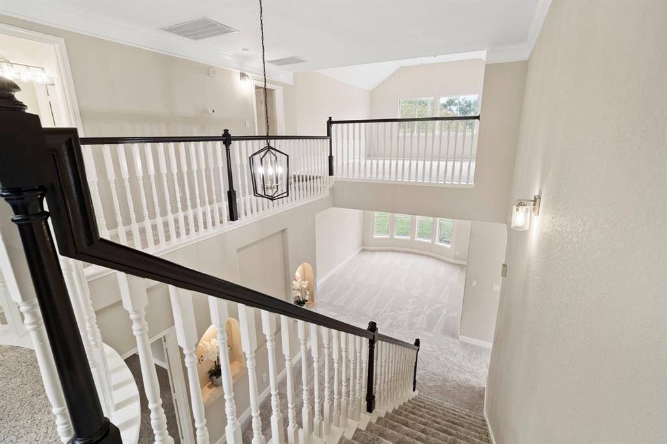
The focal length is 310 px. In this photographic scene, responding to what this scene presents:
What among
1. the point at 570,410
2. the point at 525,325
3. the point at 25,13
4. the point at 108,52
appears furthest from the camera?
the point at 108,52

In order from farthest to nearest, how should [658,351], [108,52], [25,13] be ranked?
[108,52] → [25,13] → [658,351]

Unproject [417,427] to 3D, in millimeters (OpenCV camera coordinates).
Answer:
(792, 1930, 2936)

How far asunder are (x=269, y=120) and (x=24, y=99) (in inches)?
141

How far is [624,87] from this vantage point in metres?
0.95

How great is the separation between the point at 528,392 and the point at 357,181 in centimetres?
425

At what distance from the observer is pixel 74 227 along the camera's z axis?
572 mm

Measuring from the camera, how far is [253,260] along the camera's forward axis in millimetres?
4441

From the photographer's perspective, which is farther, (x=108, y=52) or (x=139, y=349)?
(x=108, y=52)

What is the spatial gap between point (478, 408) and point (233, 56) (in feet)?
22.1

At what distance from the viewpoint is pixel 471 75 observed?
342 inches

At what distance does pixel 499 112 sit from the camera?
14.4 ft

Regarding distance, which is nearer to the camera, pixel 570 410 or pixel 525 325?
pixel 570 410

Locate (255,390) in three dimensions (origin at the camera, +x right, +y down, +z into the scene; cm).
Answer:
(-31, 66, 123)

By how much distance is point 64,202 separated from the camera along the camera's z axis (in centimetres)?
55

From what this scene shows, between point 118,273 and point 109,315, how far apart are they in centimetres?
214

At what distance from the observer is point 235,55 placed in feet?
16.3

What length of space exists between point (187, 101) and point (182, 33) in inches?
32.9

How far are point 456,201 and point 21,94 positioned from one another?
590cm

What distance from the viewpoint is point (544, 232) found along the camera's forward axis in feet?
6.26

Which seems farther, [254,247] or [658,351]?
[254,247]

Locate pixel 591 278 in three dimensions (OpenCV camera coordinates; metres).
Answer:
(0.91, 0.20, 1.10)

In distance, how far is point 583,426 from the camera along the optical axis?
3.43ft
